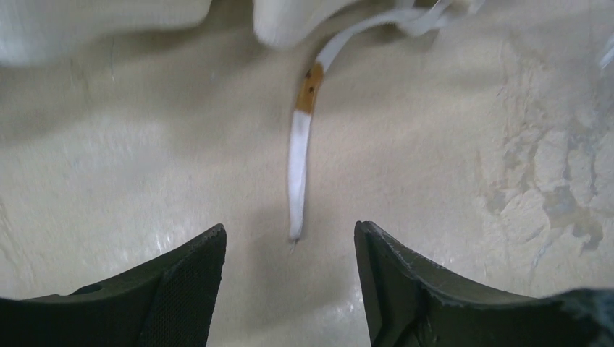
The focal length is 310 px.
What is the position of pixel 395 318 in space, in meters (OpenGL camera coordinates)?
(0.025, -0.043, -0.093)

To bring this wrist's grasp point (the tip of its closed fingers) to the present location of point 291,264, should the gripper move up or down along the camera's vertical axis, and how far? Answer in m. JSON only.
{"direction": "down", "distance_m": 0.026}

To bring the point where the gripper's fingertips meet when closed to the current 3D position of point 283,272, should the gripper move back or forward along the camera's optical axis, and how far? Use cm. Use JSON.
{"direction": "forward", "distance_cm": 3.0}

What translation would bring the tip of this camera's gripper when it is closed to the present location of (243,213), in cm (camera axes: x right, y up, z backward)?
(-3.1, 0.3, -3.0)

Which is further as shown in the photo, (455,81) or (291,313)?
(455,81)

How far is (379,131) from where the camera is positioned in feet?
0.634

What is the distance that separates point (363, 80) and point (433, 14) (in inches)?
2.61

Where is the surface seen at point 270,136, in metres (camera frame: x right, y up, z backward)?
(-0.025, 0.024, -0.185)

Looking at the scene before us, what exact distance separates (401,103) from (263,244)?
12.2 centimetres

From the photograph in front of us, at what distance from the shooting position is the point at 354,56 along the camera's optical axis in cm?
19.7

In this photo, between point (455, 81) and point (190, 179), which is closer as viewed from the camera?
point (190, 179)

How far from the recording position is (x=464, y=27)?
0.208 m

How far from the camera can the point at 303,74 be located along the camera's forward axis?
192 millimetres

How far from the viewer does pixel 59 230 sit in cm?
16.6

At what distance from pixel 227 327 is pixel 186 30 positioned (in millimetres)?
175

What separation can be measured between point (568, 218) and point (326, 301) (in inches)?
6.53

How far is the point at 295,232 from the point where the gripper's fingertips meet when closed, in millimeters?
34

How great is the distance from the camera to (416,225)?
0.621 feet

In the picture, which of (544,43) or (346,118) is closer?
(346,118)

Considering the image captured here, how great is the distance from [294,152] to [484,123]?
126mm

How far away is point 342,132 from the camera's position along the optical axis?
0.625 feet

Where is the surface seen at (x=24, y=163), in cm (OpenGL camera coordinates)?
(-15.7, 0.7, -16.8)

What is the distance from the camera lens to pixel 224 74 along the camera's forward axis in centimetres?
18.6

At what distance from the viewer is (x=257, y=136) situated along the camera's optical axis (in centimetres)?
18.4

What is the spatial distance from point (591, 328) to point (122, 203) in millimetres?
194
